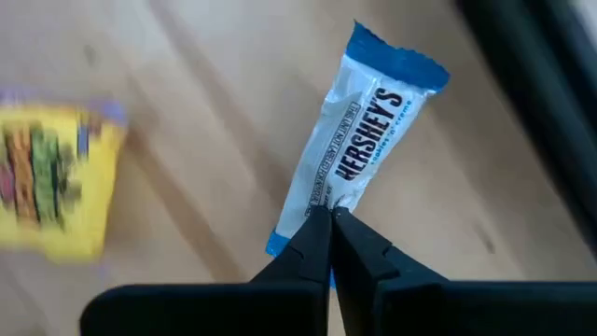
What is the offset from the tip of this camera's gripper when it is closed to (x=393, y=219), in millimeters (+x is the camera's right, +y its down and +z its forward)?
(25, 2, 12)

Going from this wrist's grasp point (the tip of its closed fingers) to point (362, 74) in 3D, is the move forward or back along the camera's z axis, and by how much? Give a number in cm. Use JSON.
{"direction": "back", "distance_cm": 1.9}

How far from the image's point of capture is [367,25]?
0.361 ft

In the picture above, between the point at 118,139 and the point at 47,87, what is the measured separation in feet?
0.150

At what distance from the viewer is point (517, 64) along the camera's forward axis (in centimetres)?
10.2

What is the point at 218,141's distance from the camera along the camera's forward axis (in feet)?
0.409

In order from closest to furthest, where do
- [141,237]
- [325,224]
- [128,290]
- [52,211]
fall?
[128,290], [325,224], [52,211], [141,237]

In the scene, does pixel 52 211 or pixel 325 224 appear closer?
pixel 325 224

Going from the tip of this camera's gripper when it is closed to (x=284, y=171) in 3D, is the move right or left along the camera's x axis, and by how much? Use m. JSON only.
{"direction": "left", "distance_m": 0.019}

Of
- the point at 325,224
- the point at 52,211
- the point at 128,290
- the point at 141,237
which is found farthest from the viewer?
the point at 141,237

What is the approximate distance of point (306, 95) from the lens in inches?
4.61

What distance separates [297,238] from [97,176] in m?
0.086

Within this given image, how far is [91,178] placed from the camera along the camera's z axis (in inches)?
4.46

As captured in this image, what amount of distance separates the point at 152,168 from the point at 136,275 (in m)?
0.052

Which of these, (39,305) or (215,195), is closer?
(215,195)

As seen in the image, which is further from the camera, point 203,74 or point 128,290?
point 203,74

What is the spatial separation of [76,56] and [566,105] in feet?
0.611

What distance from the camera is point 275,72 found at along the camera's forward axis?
117 mm

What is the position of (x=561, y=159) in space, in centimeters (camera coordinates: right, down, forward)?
(9.1, -0.3, 10.6)

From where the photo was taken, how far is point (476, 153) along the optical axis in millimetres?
113

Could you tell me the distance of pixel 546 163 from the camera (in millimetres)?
109

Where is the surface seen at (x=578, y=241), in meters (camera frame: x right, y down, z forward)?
(0.103, 0.027, 0.113)

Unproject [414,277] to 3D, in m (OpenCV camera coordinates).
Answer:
(0.022, 0.022, 0.060)

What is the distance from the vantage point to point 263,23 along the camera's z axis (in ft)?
0.376

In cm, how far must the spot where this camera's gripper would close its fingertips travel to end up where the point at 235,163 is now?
4.7

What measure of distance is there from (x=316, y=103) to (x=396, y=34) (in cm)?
3.8

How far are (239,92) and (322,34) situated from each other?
39 mm
